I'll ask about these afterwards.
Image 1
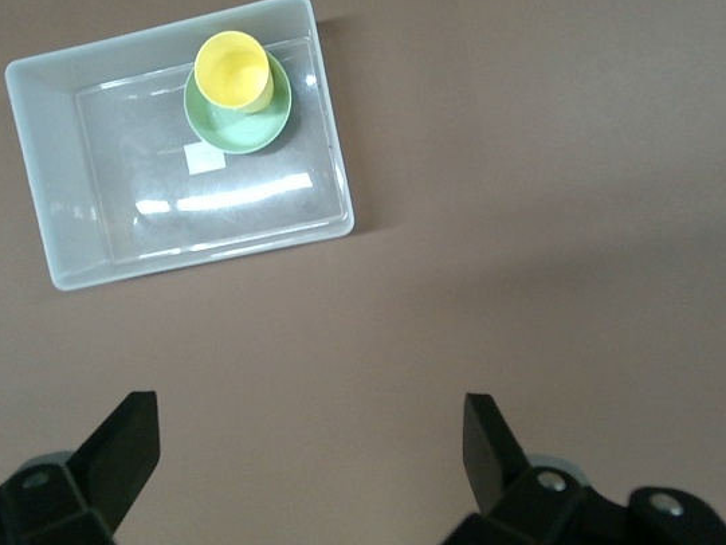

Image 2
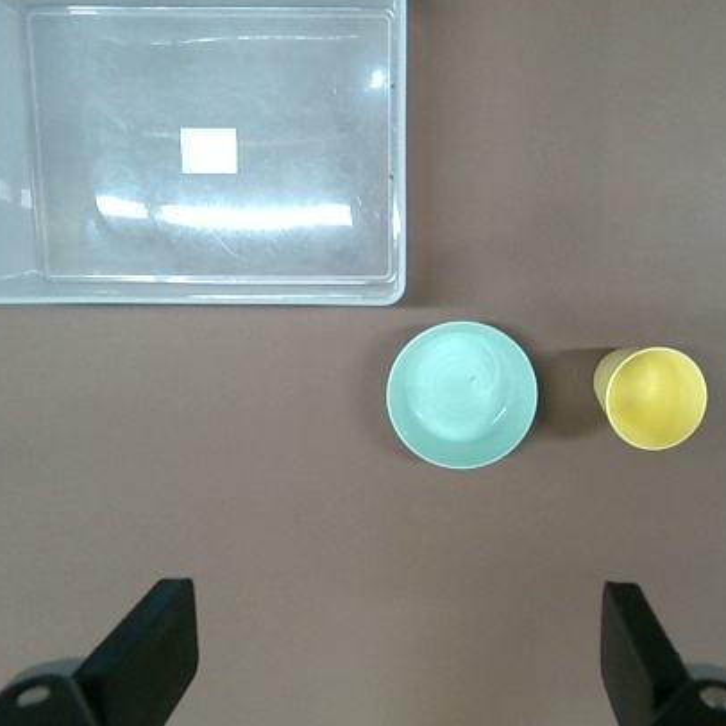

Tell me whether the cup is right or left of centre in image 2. right
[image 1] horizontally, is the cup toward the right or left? left
